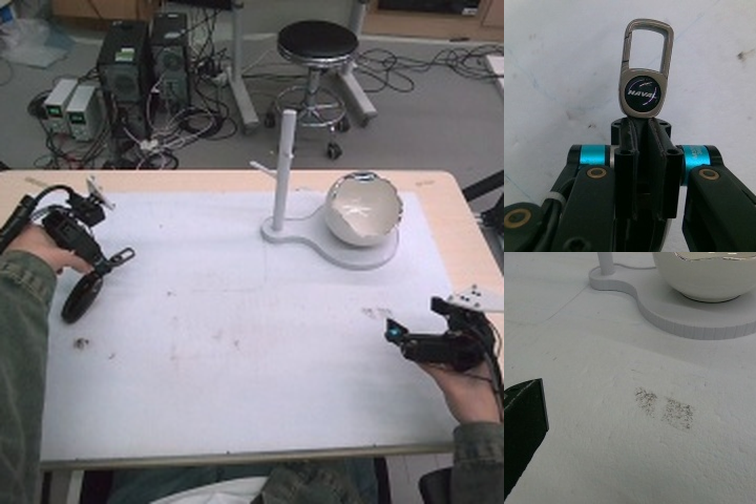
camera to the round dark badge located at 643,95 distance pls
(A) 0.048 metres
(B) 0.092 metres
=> (B)
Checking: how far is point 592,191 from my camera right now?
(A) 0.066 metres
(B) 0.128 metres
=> (A)
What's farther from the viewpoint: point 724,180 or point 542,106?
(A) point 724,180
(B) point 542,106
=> (B)
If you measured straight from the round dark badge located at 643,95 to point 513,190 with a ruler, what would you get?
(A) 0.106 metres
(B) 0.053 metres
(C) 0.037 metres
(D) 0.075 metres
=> (A)
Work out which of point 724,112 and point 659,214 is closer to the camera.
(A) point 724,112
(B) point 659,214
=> (B)
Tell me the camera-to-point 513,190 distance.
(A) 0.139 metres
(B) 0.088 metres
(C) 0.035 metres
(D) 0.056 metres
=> (A)
